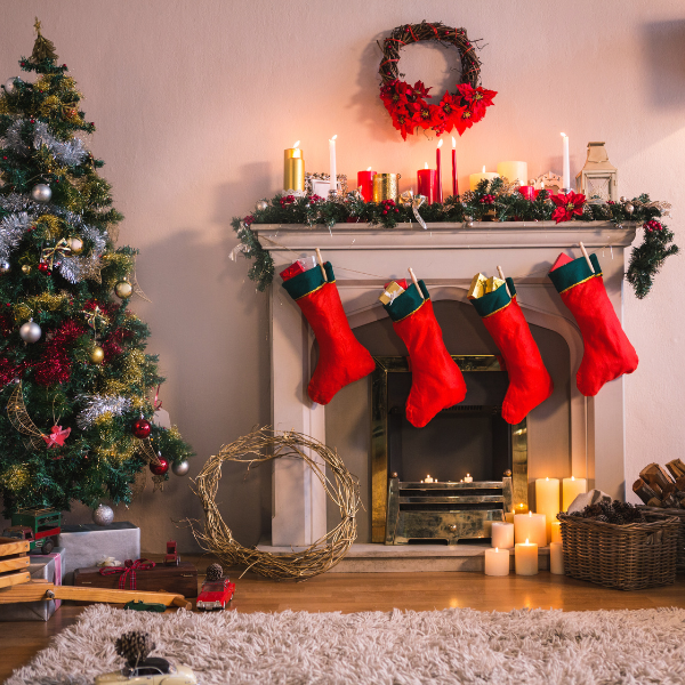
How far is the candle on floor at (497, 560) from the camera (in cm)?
280.7
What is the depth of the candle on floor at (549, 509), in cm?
305.7
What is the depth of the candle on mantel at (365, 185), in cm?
306.2
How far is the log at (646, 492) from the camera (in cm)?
296.7
